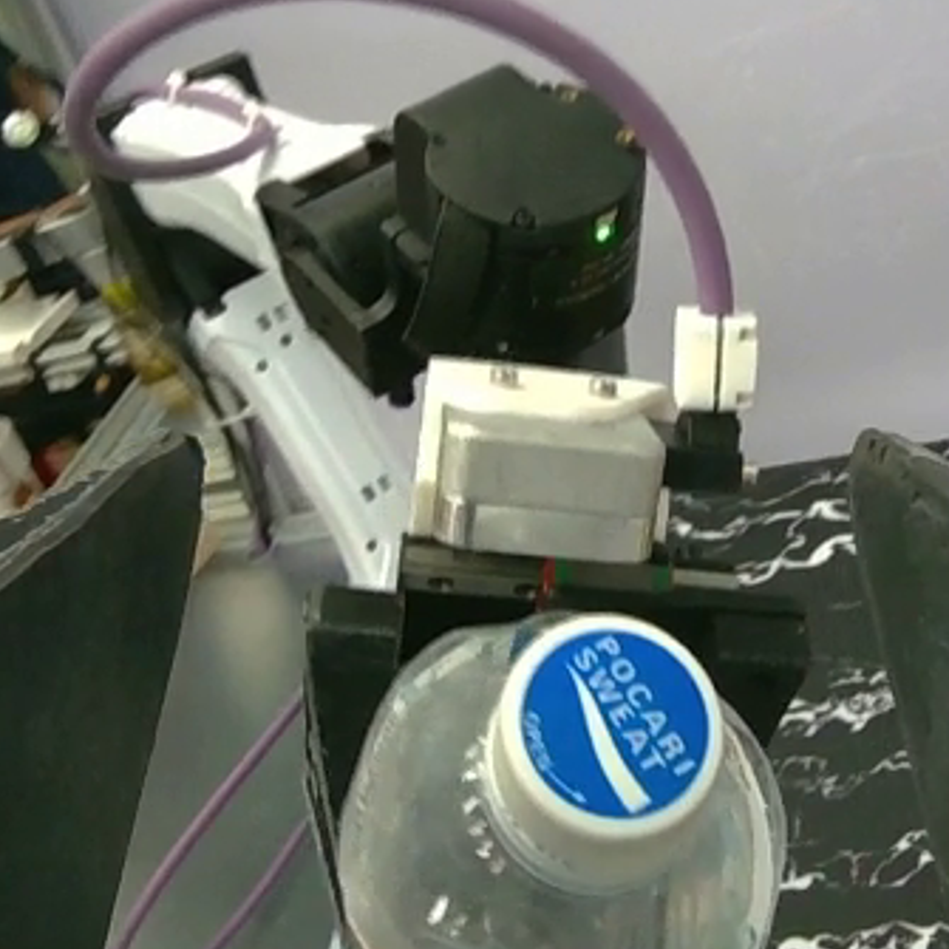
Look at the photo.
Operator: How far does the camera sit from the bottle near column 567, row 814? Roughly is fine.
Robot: 0.13 m.
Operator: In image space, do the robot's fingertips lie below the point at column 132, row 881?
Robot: No.
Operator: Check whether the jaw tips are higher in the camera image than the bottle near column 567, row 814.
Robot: Yes.
